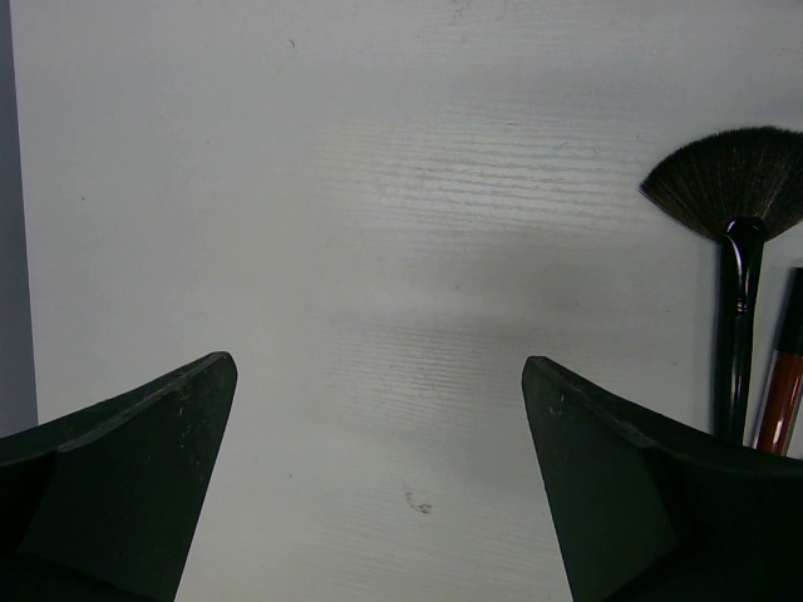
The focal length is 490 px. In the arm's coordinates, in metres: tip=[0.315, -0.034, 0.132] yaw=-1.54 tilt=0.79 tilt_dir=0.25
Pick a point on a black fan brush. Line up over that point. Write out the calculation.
Black fan brush: pixel (732, 184)
Where the gripper would land: (434, 316)
Gap right in the picture: about 0.133 m
Gap up in the picture: about 0.065 m
Picture right, in the arm's axes = (cos(yaw), sin(yaw)) = (cos(-1.54), sin(-1.54)) = (0.031, -1.000)
Picture up, in the arm's axes = (-sin(yaw), cos(yaw)) = (1.000, 0.031)
Move = gap right * picture right + gap up * picture up = 0.133 * (0.031, -1.000) + 0.065 * (1.000, 0.031) = (0.069, -0.131) m
New position = tip + move = (0.315, -0.034) + (0.069, -0.131) = (0.384, -0.165) m
Length of the move = sqrt(0.069^2 + (-0.131)^2) = 0.148 m
Already lined up (within 0.02 m)? 0.148 >= 0.02, so no
